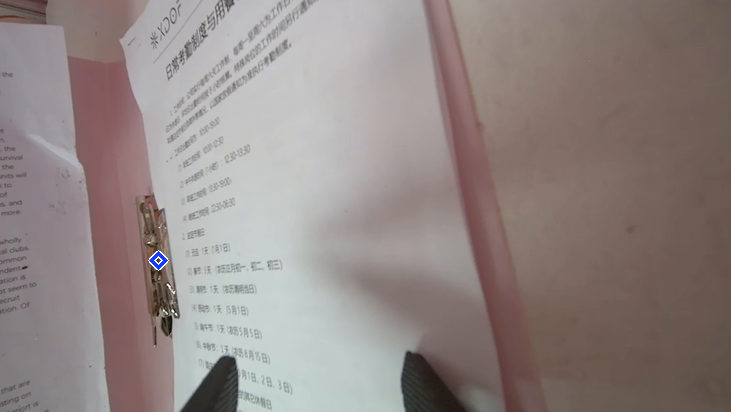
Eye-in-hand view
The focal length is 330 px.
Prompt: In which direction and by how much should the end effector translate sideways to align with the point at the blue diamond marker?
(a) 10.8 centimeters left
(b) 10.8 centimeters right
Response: a

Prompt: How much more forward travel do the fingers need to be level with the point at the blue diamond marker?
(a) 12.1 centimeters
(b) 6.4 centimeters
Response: a

